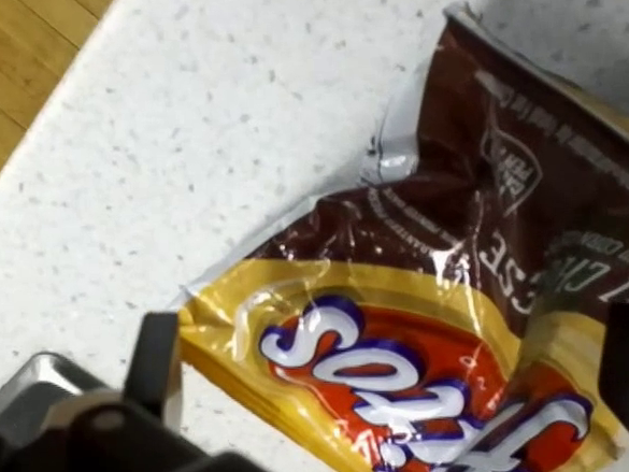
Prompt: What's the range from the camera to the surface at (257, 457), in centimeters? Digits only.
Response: 26.6

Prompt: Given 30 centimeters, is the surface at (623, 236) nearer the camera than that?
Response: Yes

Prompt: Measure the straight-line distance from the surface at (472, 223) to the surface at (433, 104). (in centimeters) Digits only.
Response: 2.7

